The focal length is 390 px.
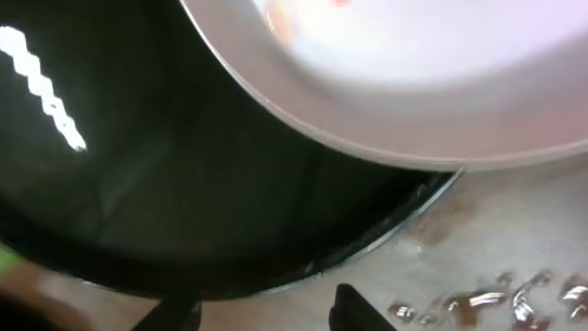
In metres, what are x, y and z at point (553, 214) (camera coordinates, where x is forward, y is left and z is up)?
(0.174, -0.111, -0.021)

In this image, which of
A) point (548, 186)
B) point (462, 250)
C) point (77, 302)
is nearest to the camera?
point (548, 186)

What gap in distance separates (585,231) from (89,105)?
23.5cm

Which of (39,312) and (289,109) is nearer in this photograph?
(289,109)

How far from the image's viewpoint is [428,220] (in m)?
0.186

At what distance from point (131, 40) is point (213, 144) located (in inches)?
2.35

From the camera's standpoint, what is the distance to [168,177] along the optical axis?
0.643 feet

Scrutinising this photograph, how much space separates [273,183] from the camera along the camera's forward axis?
18.7 cm

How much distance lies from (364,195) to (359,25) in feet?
0.251

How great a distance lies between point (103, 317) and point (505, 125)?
0.909 ft

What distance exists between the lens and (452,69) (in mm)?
145

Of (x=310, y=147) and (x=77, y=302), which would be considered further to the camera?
(x=77, y=302)

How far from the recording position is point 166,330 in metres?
0.067

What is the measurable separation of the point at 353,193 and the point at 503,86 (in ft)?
0.244

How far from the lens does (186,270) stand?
0.216 metres

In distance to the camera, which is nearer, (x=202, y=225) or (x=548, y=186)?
(x=548, y=186)

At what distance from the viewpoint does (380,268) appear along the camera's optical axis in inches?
8.04

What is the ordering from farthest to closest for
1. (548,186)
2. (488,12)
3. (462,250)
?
(462,250)
(548,186)
(488,12)

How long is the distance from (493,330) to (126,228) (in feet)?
0.682

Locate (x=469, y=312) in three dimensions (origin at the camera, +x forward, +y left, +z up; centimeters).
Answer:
(20.7, -9.0, -7.6)

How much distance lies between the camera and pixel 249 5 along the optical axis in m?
0.147

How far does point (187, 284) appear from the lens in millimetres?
213

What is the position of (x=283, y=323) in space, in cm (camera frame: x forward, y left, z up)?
(23.6, 0.7, -9.7)
